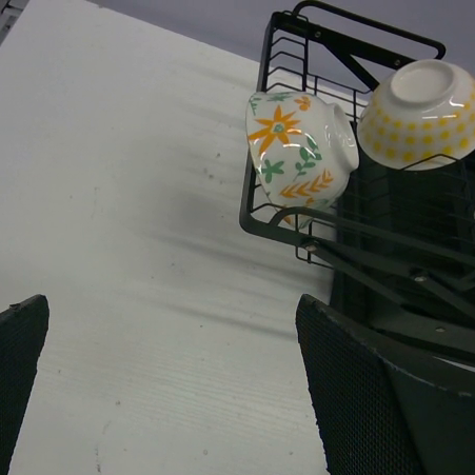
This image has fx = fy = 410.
lateral offset of the yellow patterned bowl @ x=430, y=111 from the gripper fingers?
right by 23 cm
how much further forward from the gripper tips to the yellow patterned bowl @ x=430, y=111
26 cm
